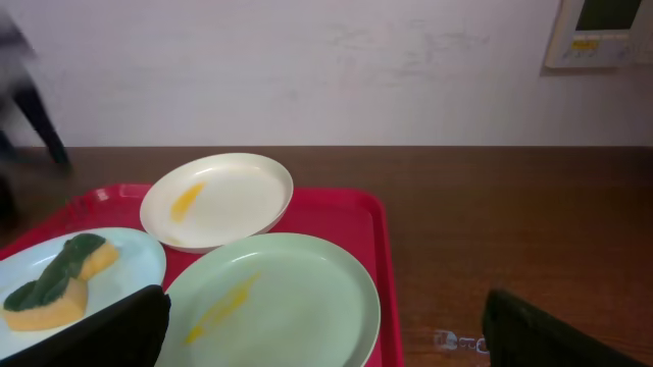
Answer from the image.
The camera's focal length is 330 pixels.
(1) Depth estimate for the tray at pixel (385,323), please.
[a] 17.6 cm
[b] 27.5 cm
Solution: [b] 27.5 cm
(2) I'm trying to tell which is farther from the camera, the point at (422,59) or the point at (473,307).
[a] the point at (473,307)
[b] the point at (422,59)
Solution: [b] the point at (422,59)
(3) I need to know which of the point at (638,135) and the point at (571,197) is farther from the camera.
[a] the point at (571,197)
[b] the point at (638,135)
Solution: [b] the point at (638,135)
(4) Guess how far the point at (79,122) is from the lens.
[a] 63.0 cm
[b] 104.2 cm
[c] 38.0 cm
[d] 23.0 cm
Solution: [a] 63.0 cm
